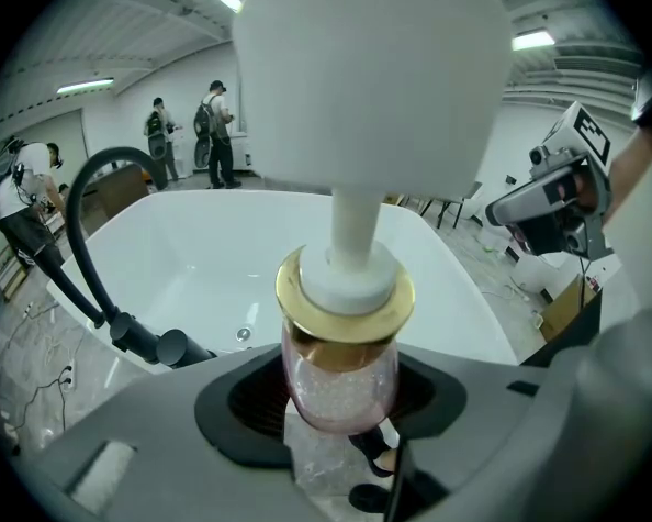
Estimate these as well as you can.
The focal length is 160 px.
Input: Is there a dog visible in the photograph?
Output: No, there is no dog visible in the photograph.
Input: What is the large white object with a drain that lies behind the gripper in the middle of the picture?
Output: It is a white bathtub.
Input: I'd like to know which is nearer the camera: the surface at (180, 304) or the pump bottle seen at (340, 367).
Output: The pump bottle seen at (340, 367)
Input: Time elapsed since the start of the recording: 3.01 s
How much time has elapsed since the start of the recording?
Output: 3.01 s
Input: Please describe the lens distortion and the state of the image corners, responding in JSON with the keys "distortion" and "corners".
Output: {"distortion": "wide-angle fisheye", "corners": "darkened"}
